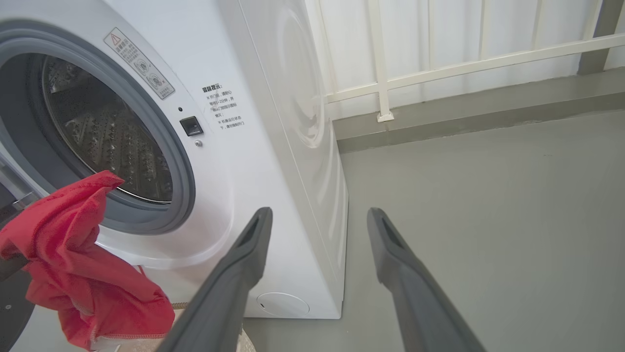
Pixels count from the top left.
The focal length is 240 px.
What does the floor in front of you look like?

It is a smooth, plain grey floor.

what is distance of the spot at (156, 114) to the camera
(Unit: centimetres) Spell it out.

twenty-seven centimetres

Relative to the camera, is the spot at (325, 209) nearer than the white railing at (440, 69)? Reply YES or NO.

YES

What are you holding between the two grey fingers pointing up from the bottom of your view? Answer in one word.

Nothing

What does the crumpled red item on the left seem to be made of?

Fabric

